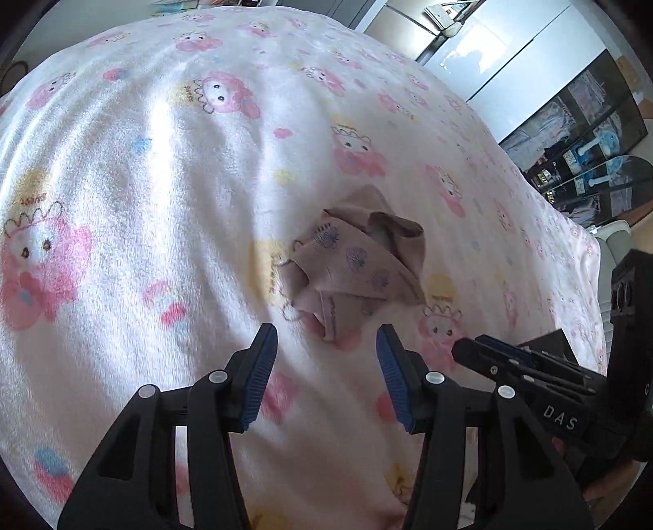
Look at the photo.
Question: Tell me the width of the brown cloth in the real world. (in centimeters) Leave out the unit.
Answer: 8.3

